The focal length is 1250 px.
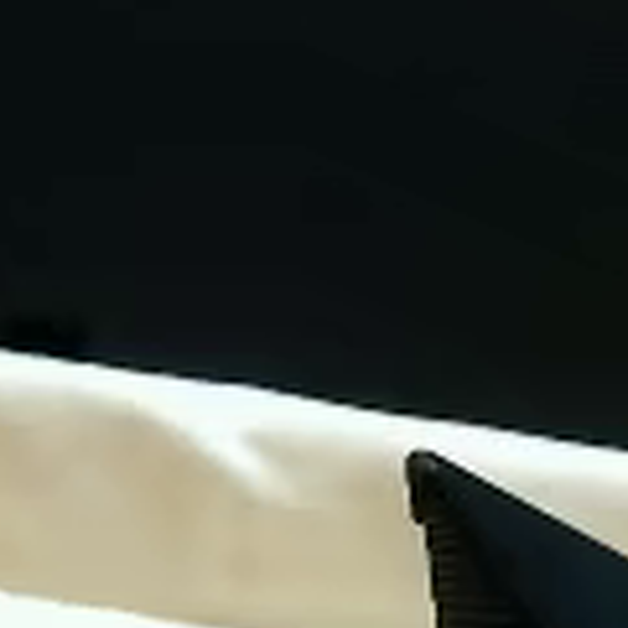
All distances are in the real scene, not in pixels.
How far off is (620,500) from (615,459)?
1.0cm

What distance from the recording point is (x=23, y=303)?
29.7cm

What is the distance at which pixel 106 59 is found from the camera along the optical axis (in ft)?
0.987

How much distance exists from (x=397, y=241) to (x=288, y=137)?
3.7 cm

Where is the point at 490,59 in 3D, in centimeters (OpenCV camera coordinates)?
(4.4, -6.4, 31.7)

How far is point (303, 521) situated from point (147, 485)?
39 millimetres

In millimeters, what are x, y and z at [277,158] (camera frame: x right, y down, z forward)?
(-9, -38, 308)

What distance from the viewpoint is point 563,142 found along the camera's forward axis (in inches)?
12.62

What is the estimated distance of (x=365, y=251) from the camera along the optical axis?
0.311 metres

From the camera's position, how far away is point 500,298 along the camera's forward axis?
0.318m

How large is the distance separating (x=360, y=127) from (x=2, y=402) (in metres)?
0.111

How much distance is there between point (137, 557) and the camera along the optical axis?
296 millimetres

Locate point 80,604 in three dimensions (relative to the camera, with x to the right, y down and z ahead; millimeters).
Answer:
(-55, 69, 293)

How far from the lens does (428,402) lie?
12.32 inches

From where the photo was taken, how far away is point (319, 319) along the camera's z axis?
1.012 ft

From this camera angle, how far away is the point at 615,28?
1.055ft

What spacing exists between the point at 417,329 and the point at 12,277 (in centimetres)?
10.0
